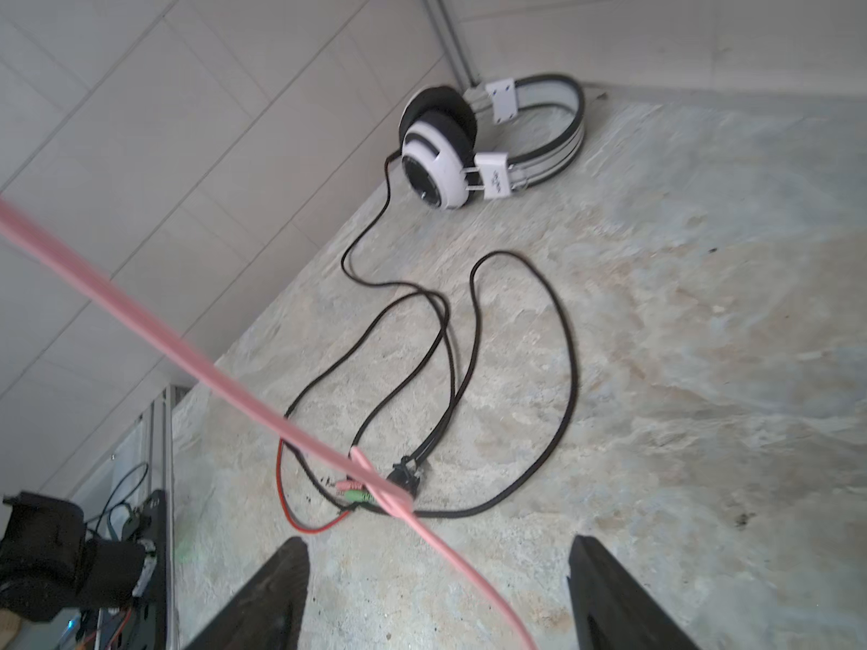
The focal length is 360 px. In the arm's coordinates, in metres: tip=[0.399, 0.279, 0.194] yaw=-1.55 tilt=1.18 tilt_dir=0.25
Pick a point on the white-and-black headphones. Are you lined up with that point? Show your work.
White-and-black headphones: at (443, 168)
Where the gripper would land if it went straight down: (573, 607)
Error right in the picture ≈ -0.038 m
Error up in the picture ≈ 0.371 m
Picture right, in the arm's axes = (cos(yaw), sin(yaw)) = (cos(-1.55), sin(-1.55)) = (0.021, -1.000)
Picture up, in the arm's axes = (-sin(yaw), cos(yaw)) = (1.000, 0.021)
Move = error right × picture right + error up × picture up = -0.038 × (0.021, -1.000) + 0.371 × (1.000, 0.021) = (0.370, 0.046) m
Target = tip + move = (0.399, 0.279) + (0.370, 0.046) = (0.769, 0.325) m
Length of the move = √(0.370² + 0.046²) = 0.373 m
Lined up (within 0.02 m)? 0.373 ≥ 0.02, so no
